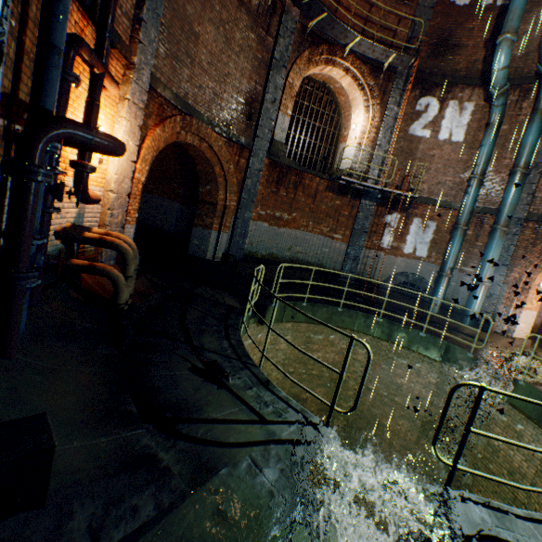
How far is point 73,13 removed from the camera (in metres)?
4.14

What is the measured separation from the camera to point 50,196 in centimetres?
389

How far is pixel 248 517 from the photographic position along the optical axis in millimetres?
2556

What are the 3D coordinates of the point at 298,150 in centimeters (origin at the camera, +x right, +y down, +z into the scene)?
(141, -616, 1492)

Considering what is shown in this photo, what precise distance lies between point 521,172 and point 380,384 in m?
9.31

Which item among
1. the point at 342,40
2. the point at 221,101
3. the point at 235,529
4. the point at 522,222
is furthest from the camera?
the point at 342,40

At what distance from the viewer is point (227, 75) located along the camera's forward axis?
30.7ft

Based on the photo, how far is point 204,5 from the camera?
7.84 metres

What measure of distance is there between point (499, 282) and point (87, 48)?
13589mm

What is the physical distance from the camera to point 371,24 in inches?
461

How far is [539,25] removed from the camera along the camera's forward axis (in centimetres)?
1033

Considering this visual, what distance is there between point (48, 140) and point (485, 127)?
1421 cm

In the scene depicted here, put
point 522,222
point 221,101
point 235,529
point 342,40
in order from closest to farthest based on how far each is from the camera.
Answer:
1. point 235,529
2. point 221,101
3. point 522,222
4. point 342,40

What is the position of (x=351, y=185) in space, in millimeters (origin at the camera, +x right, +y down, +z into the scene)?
(3577, -3833, 12949)

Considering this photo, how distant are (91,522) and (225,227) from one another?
31.5 feet

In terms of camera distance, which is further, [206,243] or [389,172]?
[389,172]

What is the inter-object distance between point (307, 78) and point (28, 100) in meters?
13.9

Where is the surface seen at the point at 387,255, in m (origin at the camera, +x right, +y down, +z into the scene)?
(5.32, -0.72, 13.33)

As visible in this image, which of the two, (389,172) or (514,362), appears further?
(389,172)

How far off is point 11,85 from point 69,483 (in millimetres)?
3669

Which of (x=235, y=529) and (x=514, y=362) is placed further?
(x=514, y=362)

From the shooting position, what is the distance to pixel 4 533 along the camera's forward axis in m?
1.78

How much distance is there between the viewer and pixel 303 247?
13.3m
